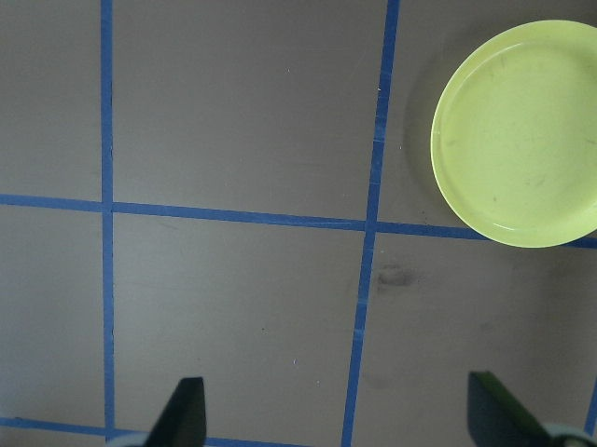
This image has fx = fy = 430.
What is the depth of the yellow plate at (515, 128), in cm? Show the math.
Physical span ≈ 17.9 cm
Opposite edges: (513, 28), (513, 245)
Span in pixels = 245 - 28 = 217 px
Depth = focal length * physical span / span in pixels = 430 * 17.9 / 217 = 35.5 cm
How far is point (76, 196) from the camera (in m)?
0.398
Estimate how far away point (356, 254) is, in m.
0.398
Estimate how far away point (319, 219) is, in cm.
39.3
